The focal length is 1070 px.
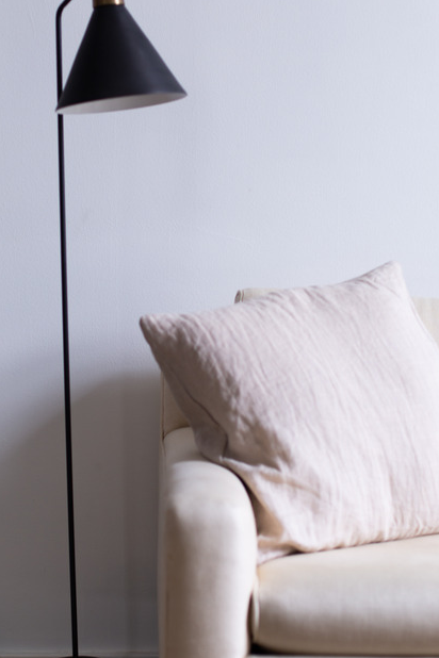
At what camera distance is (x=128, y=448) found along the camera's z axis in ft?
7.82

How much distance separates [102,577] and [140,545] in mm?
108

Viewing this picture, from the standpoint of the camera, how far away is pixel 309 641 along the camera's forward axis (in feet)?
5.01

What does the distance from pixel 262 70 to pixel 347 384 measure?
87 cm

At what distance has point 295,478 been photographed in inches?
66.4

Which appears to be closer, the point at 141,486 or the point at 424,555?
the point at 424,555

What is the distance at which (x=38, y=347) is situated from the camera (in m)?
2.36

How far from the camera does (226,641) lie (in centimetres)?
149

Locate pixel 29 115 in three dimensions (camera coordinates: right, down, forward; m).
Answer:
(-0.42, -0.47, 2.33)

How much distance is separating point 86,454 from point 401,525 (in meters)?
0.86

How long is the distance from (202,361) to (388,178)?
0.84 meters

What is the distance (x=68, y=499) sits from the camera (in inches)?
86.7

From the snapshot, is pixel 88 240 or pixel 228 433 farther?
pixel 88 240

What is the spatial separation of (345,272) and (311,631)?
3.40 ft

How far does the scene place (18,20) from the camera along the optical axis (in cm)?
232

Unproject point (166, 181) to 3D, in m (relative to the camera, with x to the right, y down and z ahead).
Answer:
(-0.12, -0.33, 2.35)

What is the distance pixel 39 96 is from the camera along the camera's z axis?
2.33 metres

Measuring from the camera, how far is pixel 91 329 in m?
2.36

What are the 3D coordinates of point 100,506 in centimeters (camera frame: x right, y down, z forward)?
(-27, 40, 239)

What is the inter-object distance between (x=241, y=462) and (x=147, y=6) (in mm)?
1130

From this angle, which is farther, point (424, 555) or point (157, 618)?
point (157, 618)
